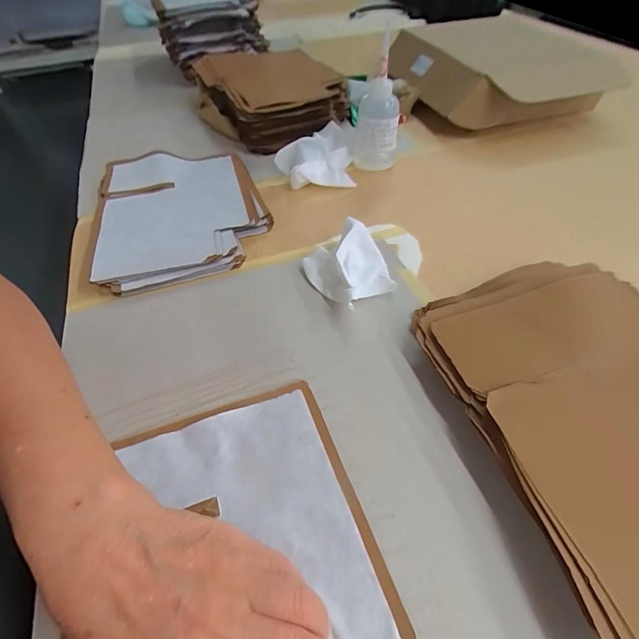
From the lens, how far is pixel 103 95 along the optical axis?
85.9cm

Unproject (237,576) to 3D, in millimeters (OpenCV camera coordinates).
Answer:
(-42, 132, 182)

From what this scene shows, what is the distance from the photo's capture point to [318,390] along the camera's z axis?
312 millimetres

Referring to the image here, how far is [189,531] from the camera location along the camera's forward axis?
19.3cm

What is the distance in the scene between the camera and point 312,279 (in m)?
0.394

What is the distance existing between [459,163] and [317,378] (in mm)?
415

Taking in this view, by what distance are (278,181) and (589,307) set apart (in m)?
0.421

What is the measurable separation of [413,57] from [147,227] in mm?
606

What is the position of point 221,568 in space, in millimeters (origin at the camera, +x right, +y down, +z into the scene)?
(-50, 128, 182)

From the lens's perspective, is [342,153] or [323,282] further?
[342,153]

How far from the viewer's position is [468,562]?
237mm

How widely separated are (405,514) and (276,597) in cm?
11.1

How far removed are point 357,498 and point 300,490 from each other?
0.137 ft

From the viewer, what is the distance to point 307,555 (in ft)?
0.772

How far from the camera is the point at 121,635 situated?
159 millimetres

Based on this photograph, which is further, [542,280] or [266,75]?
[266,75]

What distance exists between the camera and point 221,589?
17.4 centimetres

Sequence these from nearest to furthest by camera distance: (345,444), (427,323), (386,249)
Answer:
(345,444), (427,323), (386,249)

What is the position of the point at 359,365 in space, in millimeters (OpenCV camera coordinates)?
(37, 42, 323)

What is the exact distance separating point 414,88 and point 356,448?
0.644 meters

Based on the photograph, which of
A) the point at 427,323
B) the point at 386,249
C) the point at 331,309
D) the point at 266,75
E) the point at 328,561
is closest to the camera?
the point at 328,561

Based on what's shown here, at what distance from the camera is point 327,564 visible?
233mm

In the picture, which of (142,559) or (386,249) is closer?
(142,559)
